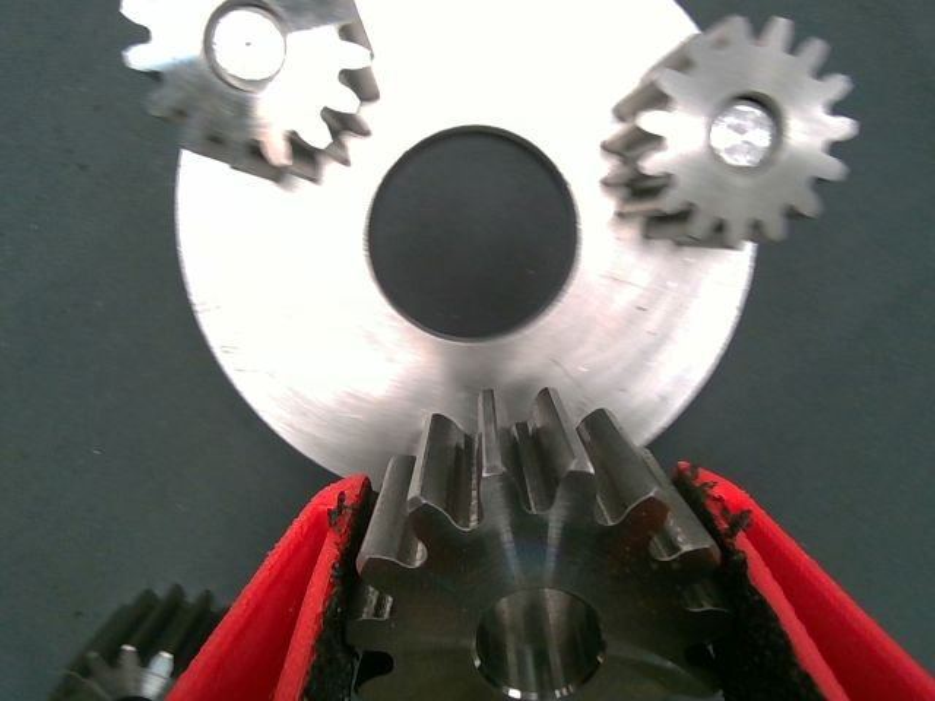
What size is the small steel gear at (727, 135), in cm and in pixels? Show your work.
Real size ≈ 3.9 cm
Edges: (673, 53), (786, 223)
Size in the image = √((786 − 673)² + (223 − 53)²) = 204 px
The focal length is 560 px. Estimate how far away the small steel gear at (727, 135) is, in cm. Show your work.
Depth = focal length × real size / size in the image = 560 × 3.9 / 204 = 10.7 cm
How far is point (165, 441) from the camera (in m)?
0.146
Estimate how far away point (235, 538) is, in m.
0.150
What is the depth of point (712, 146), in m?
0.106
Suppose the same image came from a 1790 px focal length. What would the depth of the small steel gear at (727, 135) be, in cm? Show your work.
Depth = focal length × real size / size in the image = 1790 × 3.9 / 204 = 34.2 cm
